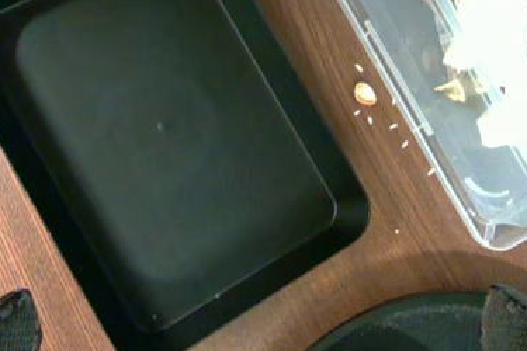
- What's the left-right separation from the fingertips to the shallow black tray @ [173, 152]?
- Seen from the wrist camera, the shallow black tray @ [173, 152] is offset from the fingertips by 2.6 in to the left.
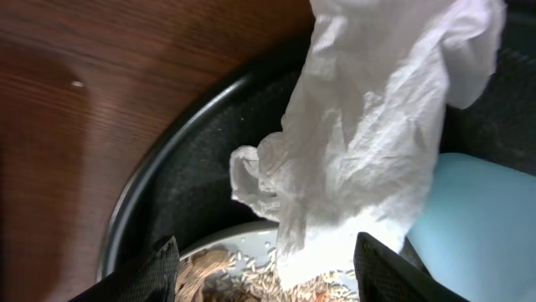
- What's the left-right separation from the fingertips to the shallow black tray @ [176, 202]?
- Seen from the wrist camera, the shallow black tray @ [176, 202] is offset from the fingertips by 2.0 in to the left.
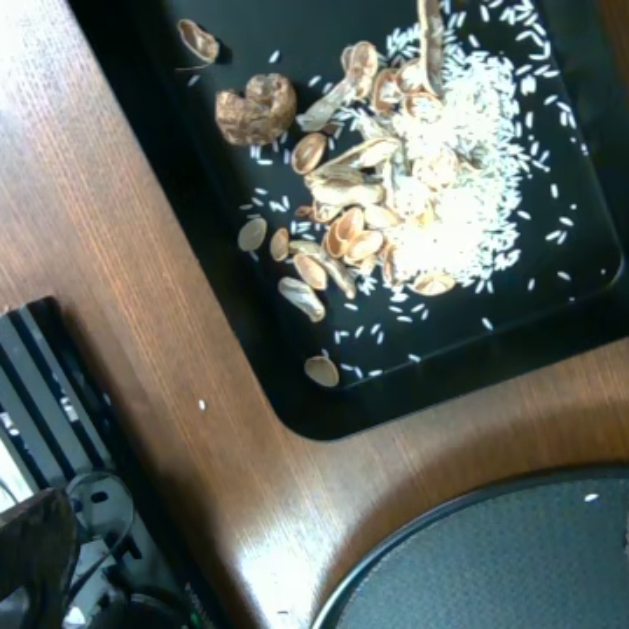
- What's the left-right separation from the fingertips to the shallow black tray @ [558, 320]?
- Seen from the wrist camera, the shallow black tray @ [558, 320] is offset from the fingertips by 3.9 in to the right.
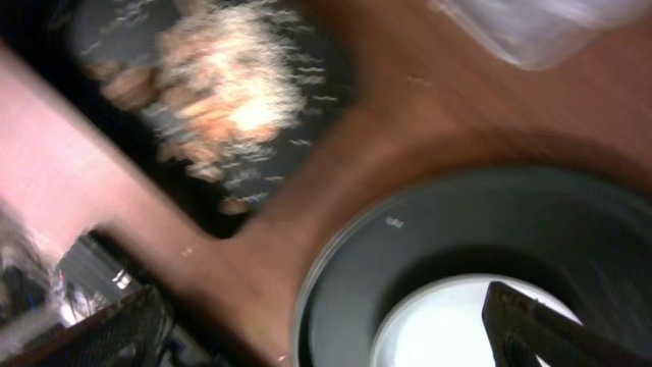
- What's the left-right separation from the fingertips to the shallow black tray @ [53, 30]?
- Seen from the wrist camera, the shallow black tray @ [53, 30] is offset from the fingertips by 10.0 in to the left.
